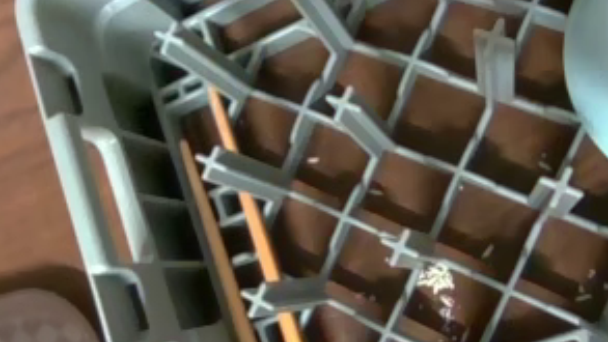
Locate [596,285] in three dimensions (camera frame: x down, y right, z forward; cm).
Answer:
(4.8, 12.2, 28.6)

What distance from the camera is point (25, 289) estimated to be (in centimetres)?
36.9

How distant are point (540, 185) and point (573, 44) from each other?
0.188 ft

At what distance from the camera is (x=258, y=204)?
317 millimetres

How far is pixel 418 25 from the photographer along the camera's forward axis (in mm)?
319

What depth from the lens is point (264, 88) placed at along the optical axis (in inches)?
13.37

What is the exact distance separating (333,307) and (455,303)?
0.06 m

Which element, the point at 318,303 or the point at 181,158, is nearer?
the point at 318,303

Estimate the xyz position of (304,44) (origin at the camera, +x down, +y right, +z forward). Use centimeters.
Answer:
(-6.2, -0.1, 33.6)

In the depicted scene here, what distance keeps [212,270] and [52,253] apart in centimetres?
11.0

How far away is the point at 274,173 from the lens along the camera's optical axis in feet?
1.04

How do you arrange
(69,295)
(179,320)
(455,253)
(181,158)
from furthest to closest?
1. (69,295)
2. (181,158)
3. (455,253)
4. (179,320)

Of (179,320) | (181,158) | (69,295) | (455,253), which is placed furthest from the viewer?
(69,295)

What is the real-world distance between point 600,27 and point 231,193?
17.4 centimetres

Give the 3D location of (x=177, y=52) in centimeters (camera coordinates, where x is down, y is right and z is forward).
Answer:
(-5.4, -5.8, 30.7)

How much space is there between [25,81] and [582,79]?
0.30 meters

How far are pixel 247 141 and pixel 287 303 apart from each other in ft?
0.32

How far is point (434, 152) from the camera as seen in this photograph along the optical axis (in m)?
0.31

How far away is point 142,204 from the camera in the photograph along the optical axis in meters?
0.29

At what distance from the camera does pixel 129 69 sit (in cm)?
33.2

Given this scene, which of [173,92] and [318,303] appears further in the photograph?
[173,92]

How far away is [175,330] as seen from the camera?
27.1 cm

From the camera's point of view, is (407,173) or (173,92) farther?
(173,92)
